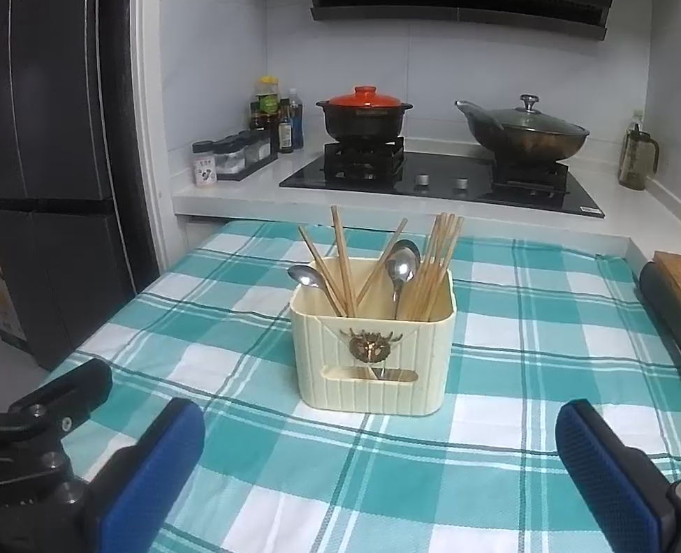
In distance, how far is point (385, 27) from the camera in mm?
1145

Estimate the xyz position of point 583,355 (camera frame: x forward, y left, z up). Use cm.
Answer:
(49.3, -31.7, -10.5)

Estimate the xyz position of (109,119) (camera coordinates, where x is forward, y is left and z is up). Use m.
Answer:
(0.830, 0.533, 0.351)

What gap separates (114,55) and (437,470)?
0.963 meters

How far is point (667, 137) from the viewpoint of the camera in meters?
0.862

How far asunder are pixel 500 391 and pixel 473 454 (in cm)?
10.0

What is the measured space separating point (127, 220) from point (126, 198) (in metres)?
0.057

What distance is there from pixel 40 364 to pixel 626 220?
6.969 feet

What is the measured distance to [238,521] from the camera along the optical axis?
1.054 feet

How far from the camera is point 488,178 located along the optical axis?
39.57 inches

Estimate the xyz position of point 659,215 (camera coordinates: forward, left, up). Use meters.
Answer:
(0.812, -0.758, 0.147)

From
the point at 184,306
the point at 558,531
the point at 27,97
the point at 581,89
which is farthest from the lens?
the point at 581,89

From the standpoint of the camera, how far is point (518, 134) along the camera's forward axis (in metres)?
0.833

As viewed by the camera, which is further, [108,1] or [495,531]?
[108,1]

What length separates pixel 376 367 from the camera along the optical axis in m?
0.404

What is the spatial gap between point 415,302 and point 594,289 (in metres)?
0.382

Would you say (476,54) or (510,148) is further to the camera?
(476,54)

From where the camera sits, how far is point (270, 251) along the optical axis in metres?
0.788

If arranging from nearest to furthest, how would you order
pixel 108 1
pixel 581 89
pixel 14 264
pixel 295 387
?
1. pixel 295 387
2. pixel 108 1
3. pixel 581 89
4. pixel 14 264

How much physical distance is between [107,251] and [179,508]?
87.0 cm

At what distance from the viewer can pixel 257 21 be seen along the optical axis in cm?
115.9

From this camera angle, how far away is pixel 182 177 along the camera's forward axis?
0.969 meters

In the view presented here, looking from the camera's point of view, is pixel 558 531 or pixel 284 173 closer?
pixel 558 531
